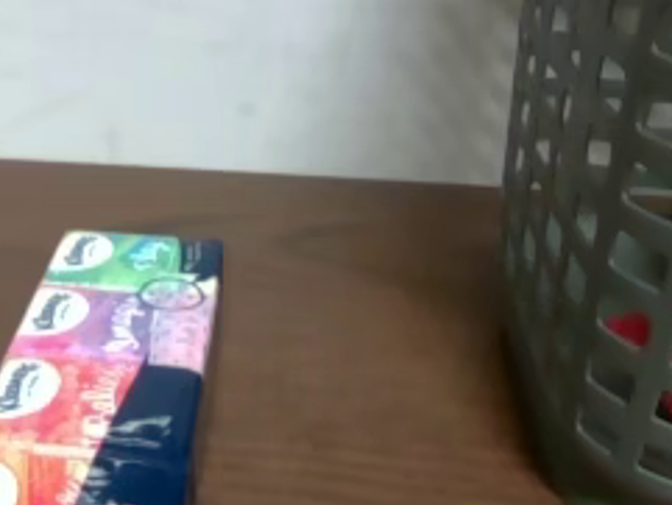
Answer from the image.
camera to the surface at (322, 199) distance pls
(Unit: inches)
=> About 23.4 inches from the camera.
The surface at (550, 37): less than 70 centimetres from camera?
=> Yes
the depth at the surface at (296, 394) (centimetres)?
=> The camera is 40.7 centimetres from the surface at (296, 394).
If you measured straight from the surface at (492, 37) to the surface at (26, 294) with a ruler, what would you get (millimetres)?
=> ~331 millimetres
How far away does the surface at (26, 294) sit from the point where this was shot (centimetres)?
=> 45.3 centimetres.
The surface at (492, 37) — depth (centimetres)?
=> About 59.4 centimetres from the camera.
